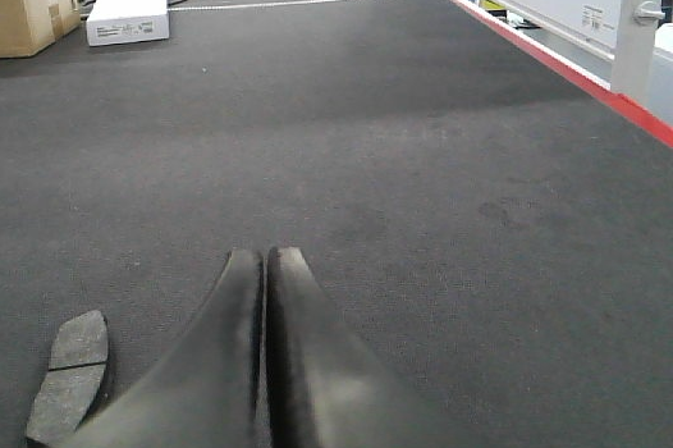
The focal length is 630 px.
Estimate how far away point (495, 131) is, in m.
0.648
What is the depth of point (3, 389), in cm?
36.2
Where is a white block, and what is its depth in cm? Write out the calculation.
Location: (128, 13)
Edges: (93, 10), (167, 4)
Size in the image = √((167 − 93)² + (10 − 4)²) = 74 px
True size ≈ 13.8 cm
Distance = focal length × true size ÷ size in the image = 630 × 13.8 ÷ 74 = 117.5 cm
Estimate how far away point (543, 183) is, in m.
0.537
